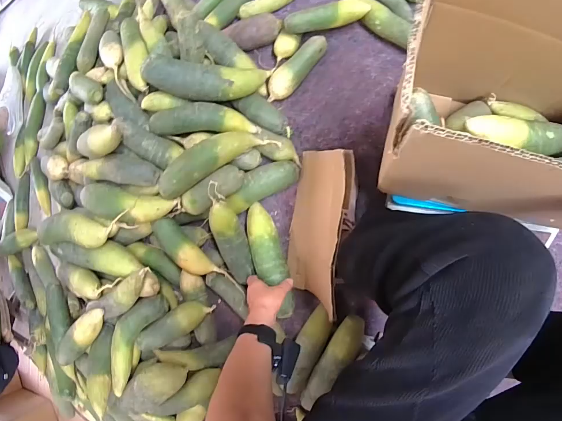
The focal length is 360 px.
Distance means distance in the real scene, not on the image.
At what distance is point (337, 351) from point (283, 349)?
15.8cm

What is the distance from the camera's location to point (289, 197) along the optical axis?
2.298ft

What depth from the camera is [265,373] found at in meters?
0.429

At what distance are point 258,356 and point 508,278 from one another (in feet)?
1.105

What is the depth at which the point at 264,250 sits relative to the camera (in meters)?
0.662

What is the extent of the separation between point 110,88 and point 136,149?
0.166 metres

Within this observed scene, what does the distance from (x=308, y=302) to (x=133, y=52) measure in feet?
2.023

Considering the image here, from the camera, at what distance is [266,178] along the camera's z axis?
0.652m

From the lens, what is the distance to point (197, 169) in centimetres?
60.8

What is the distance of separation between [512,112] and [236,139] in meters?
0.457

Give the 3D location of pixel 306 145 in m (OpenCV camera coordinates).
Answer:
(0.048, -0.129, 0.696)

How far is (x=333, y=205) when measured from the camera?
1.739 ft

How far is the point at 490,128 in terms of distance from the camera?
38.0 centimetres

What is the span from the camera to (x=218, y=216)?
64.2 centimetres

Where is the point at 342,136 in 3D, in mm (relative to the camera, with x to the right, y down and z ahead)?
(117, -144, 669)

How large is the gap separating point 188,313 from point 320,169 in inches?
14.61

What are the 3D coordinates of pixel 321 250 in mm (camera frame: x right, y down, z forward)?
(66, 66, 575)

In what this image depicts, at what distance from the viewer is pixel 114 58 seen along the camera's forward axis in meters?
0.655
